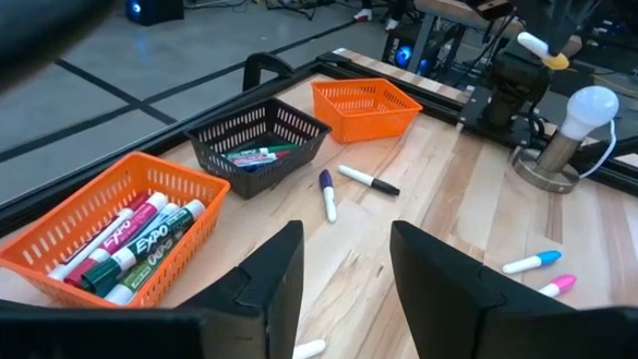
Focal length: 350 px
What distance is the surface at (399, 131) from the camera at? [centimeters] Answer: 58.8 cm
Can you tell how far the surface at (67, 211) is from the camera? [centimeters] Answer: 30.2 cm
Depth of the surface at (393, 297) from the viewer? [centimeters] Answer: 34.7 cm
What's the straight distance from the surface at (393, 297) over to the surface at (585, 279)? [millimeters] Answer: 244 mm
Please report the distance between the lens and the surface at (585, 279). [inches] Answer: 16.0 in
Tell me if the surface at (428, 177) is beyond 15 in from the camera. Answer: yes
